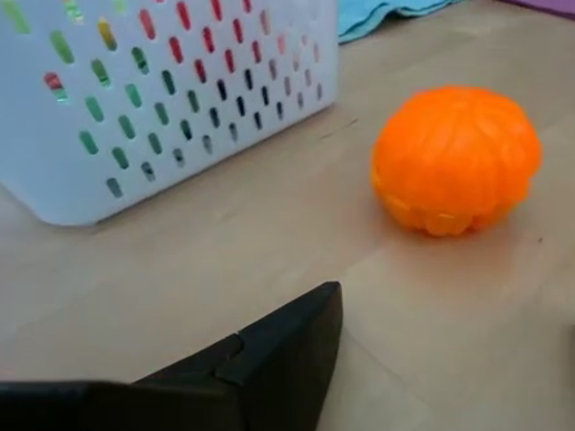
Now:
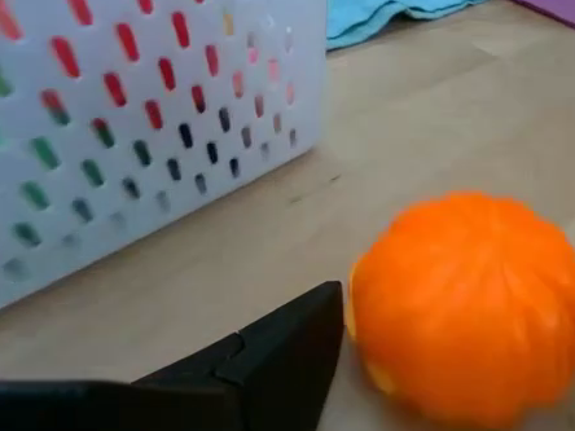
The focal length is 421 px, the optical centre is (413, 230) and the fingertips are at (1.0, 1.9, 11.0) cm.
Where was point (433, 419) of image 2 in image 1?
[436, 235]
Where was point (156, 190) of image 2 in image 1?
[202, 134]
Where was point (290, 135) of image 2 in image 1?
[297, 98]
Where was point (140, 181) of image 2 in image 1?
[191, 125]
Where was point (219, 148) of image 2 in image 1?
[245, 103]
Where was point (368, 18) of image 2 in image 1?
[366, 19]
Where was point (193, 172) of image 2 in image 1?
[227, 121]
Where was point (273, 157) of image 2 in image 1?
[286, 115]
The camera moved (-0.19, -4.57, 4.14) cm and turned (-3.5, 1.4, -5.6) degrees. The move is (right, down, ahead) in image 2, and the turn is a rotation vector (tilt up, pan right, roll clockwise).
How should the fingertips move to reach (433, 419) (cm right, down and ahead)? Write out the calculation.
Match in image 1: (436, 235)
Lens distortion: small
Corrected for the turn = (436, 235) rotated by (3.5, -1.4, 5.6) degrees = (426, 211)
Disparity in y = 211 − 419 = -208 px
Pixels from centre = 211 − 230 = -19 px
Depth = (focal length × move down − pixels from centre × move ahead) ÷ disparity = (421 × (-4.57) − (-19) × 4.14) ÷ (-208) = (-1923.97 − (-78.66)) ÷ (-208) = -1845.31 ÷ (-208) = 8.9 cm
Right of the camera = (x − centre x) × depth ÷ focal length = (433 − 413) × 8.9 ÷ 421 = 0.4 cm
Down from the camera = (y − centre y) × depth ÷ focal length = (419 − 230) × 8.9 ÷ 421 = 4.0 cm
From the fingertips = (right, down, depth) − fingertips = (0.4, 4.0, 8.9) − (1.0, 1.9, 11.0) = (-0.6, 2.1, -2.1) cm
Between the fingers? maybe
